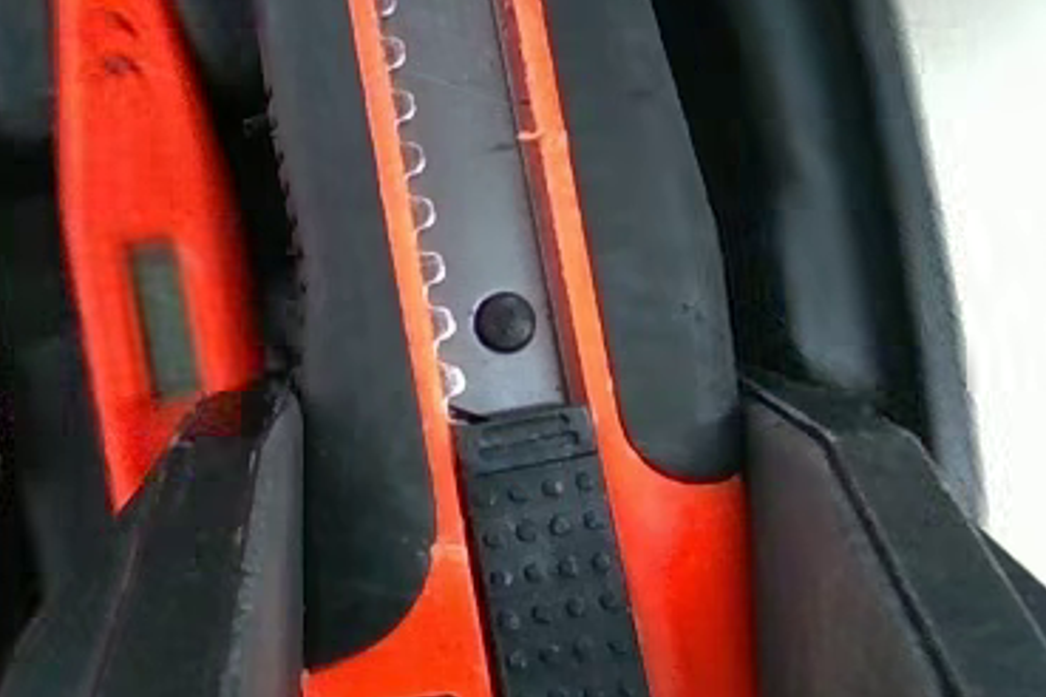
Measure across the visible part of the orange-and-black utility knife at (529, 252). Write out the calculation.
Actual size ≈ 3.8 cm
Edges: (305, 270), (715, 239)
Apparent size = √((715 - 305)² + (270 - 239)²) = 411 px
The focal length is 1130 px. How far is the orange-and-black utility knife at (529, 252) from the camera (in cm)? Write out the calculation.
Depth = focal length · actual size / apparent size = 1130 · 3.8 / 411 = 10.4 cm
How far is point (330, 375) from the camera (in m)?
0.099
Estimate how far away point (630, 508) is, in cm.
9.5
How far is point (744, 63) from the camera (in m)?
0.112
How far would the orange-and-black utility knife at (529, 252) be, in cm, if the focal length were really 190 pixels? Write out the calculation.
Depth = focal length · actual size / apparent size = 190 · 3.8 / 411 = 1.8 cm
